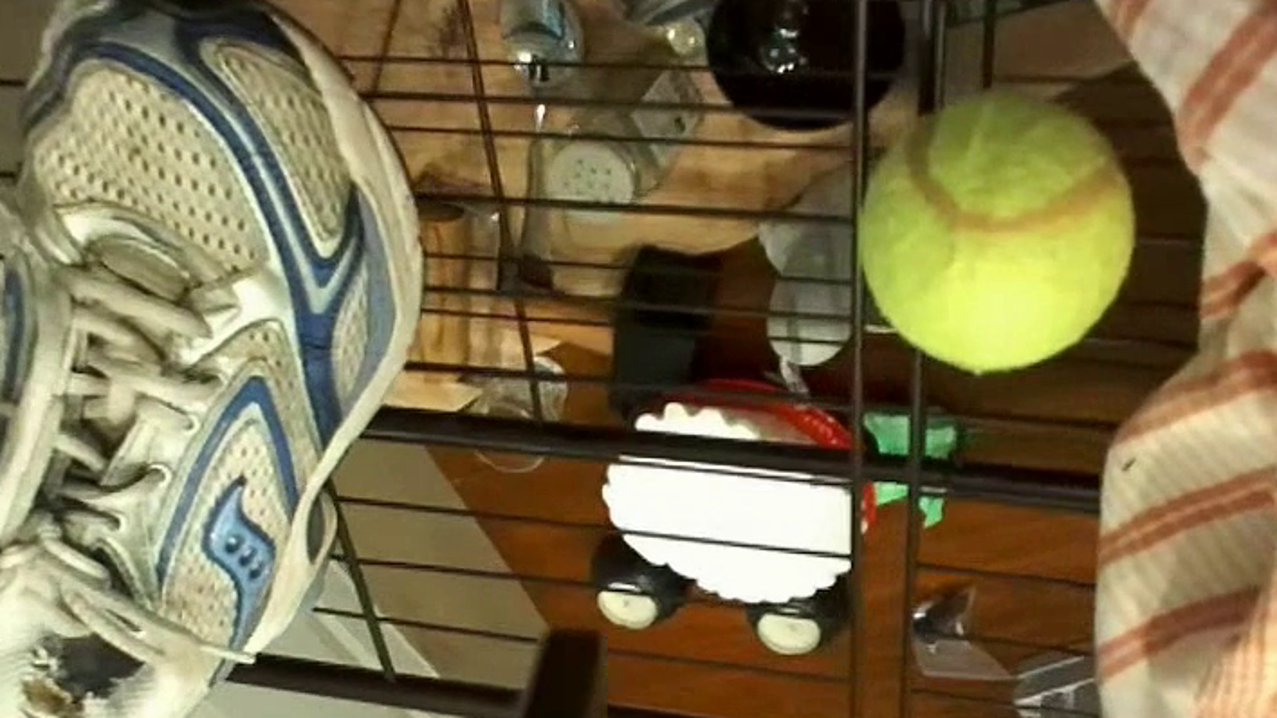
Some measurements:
* **required jaw opening for the tennis ball at (994, 226):** 6.1 cm
* **shallower of the tennis ball at (994, 226) and the shoe at (217, 258):** The tennis ball
